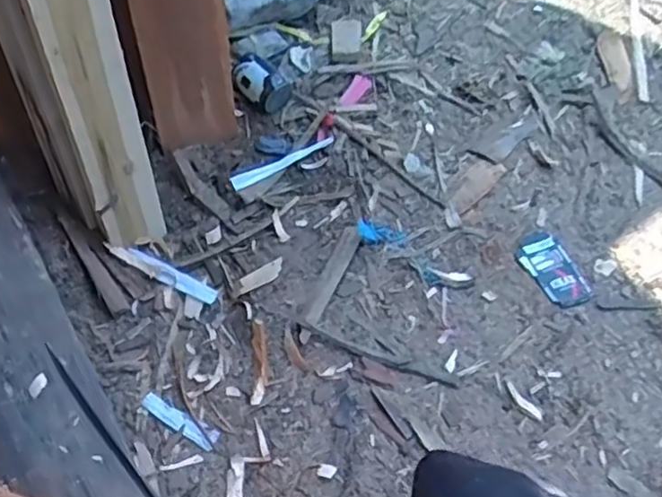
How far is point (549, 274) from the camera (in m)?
0.934
